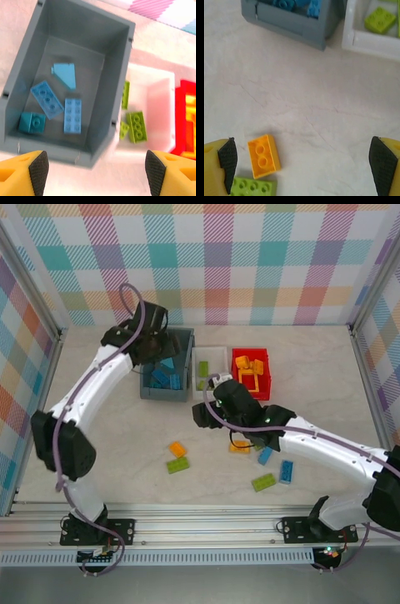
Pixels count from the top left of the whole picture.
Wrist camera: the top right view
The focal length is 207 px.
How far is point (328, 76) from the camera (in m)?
0.308
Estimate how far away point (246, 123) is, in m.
0.317
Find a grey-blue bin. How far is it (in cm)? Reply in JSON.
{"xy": [286, 23], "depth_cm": 30.1}
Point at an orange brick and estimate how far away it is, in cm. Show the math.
Location: (263, 155)
Edges: (259, 137), (267, 175)
Size in the image = sqrt((267 - 259)^2 + (175 - 137)^2) = 39 px
True size ≈ 4.9 cm
Depth = focal length * true size / size in the image = 207 * 4.9 / 39 = 26.0 cm
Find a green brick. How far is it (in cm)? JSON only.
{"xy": [252, 187], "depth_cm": 26.1}
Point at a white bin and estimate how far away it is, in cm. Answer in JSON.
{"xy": [391, 44], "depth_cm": 25.4}
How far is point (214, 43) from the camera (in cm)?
39.9
